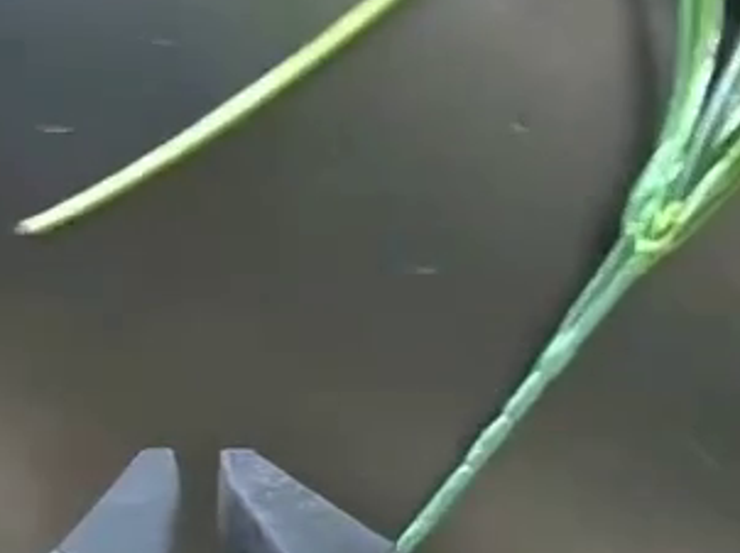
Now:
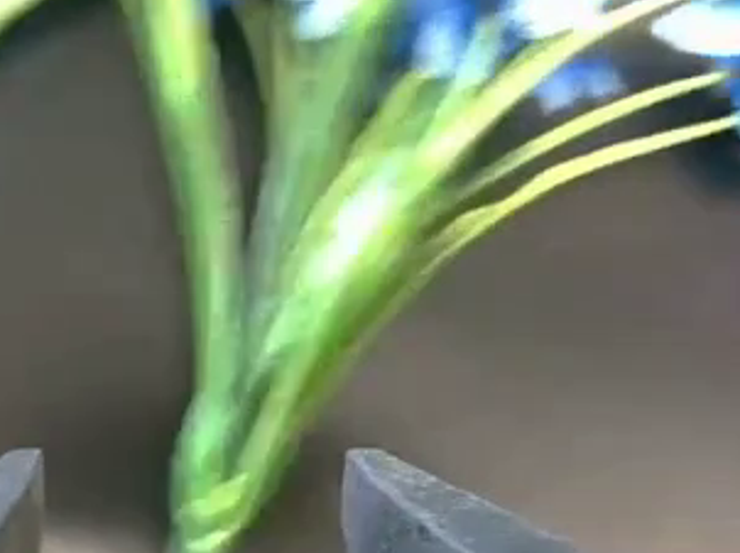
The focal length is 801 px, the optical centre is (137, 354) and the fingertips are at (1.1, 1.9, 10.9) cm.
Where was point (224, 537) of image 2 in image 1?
[668, 242]
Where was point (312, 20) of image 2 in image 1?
out of view
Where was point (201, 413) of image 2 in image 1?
[667, 154]
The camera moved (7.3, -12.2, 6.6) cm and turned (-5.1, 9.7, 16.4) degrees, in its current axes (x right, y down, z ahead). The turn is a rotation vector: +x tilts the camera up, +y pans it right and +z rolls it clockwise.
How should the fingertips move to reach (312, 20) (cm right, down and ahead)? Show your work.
Same point in image 1: out of view, so can't triangulate
Estimated depth ≈ 16.0 cm
Right of the camera = (x - centre x) × depth / focal length = (312 - 137) × 16.0 / 801 = 3.5 cm
Down from the camera = (y - centre y) × depth / focal length = (20 - 354) × 16.0 / 801 = -6.7 cm
From the fingertips = (right, down, depth) - fingertips = (3.5, -6.7, 16.0) - (1.1, 1.9, 10.9) = (2.4, -8.6, 5.1) cm
If I closed now, would that point be between the fingertips? no
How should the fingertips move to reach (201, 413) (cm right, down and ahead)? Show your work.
Same point in image 1: (667, 154)
Lens distortion: small
With the camera's turn undone = (667, 154) rotated by (5.1, -9.7, -16.4) degrees = (424, -20)
Disparity in y = -20 - 413 = -433 px
Pixels from centre = -20 - 354 = -374 px
Depth = (focal length × move down - pixels from centre × move ahead) / disparity = (801 × (-12.2) - (-374) × 6.6) / (-433) = (-9772.2 - (-2468.4)) / (-433) = -7303.8 / (-433) = 16.9 cm
Right of the camera = (x - centre x) × depth / focal length = (201 - 137) × 16.9 / 801 = 1.4 cm
Down from the camera = (y - centre y) × depth / focal length = (413 - 354) × 16.9 / 801 = 1.2 cm
From the fingertips = (right, down, depth) - fingertips = (1.4, 1.2, 16.9) - (1.1, 1.9, 10.9) = (0.3, -0.7, 6.0) cm
If I closed now, would that point be between the fingertips? no
